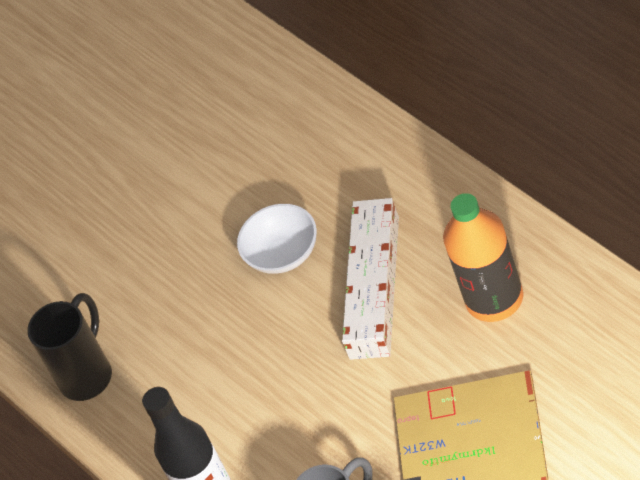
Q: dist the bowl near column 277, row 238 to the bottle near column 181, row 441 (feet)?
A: about 1.4 ft
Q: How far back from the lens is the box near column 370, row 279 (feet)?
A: about 9.5 ft
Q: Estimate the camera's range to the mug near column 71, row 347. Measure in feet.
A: about 9.4 ft
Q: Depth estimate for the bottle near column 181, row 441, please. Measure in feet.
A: about 8.8 ft
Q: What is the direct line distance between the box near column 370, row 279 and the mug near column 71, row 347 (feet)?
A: about 1.2 ft
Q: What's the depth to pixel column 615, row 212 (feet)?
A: about 12.1 ft
